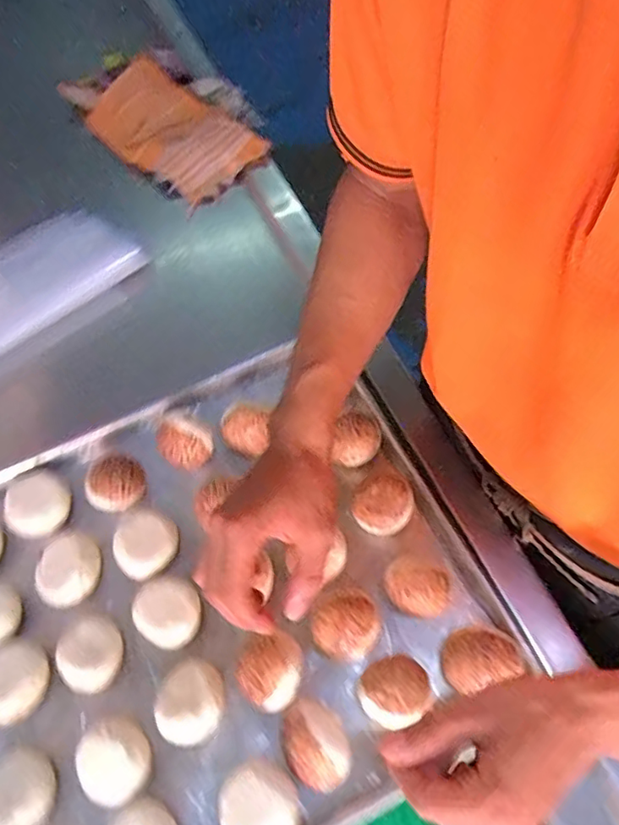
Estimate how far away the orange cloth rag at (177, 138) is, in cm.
81.9
